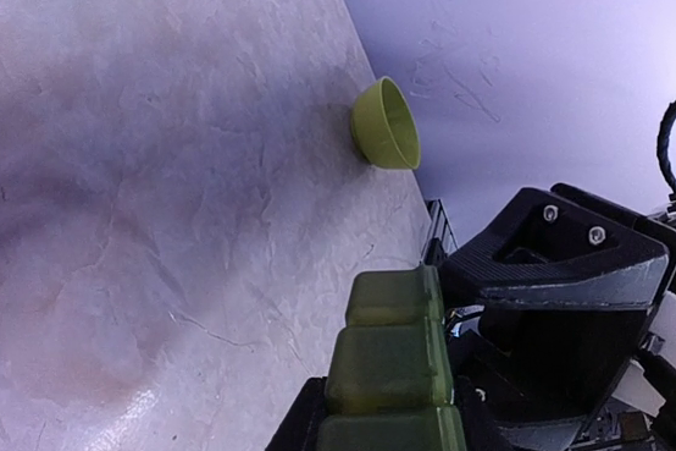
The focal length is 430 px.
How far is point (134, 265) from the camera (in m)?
0.185
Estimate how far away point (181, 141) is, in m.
0.239
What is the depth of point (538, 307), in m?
0.108
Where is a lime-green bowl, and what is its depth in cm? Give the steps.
Pixel: (383, 122)
Edge pixels: (371, 85), (394, 168)
Span in the image = √((394 - 371)² + (168 - 85)²) = 86 px
Physical span ≈ 9.6 cm
Depth = focal length · physical span / span in the image = 430 · 9.6 / 86 = 48.0 cm
